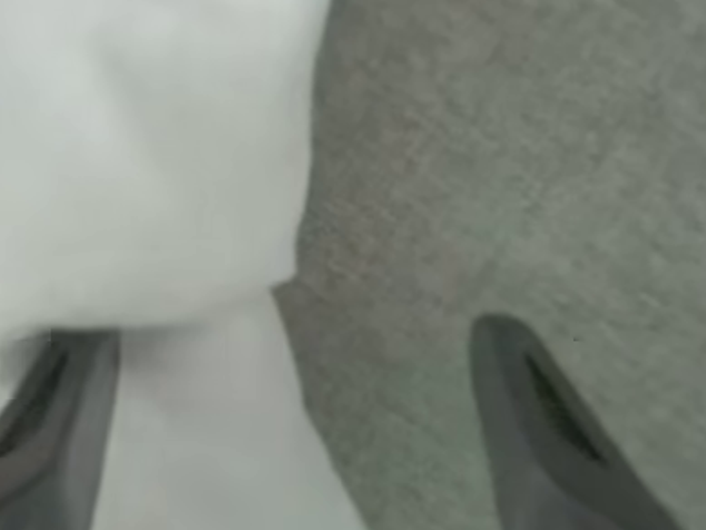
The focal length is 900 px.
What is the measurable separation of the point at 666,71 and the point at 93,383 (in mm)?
81

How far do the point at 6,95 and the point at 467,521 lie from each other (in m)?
0.09

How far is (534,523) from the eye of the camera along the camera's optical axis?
85 millimetres

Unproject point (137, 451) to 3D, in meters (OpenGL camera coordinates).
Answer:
(-0.028, -0.024, -0.110)

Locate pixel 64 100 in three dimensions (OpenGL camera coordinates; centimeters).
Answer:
(-3.0, 1.7, -8.9)

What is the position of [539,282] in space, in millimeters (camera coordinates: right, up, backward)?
(25, -2, -120)

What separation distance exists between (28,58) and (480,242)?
6.0cm

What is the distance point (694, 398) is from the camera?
0.13 meters

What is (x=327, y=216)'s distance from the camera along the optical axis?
113 mm

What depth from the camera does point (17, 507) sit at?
2.97 inches

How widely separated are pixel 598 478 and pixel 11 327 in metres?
0.06

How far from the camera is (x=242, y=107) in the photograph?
9.3cm

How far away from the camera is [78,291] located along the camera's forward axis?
96 millimetres

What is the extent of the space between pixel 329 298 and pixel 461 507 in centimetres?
3.7

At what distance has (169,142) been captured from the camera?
92 mm

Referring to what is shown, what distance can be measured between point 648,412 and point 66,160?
8.7 centimetres

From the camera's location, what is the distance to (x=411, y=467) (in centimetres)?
12.4

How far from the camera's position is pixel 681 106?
0.387ft
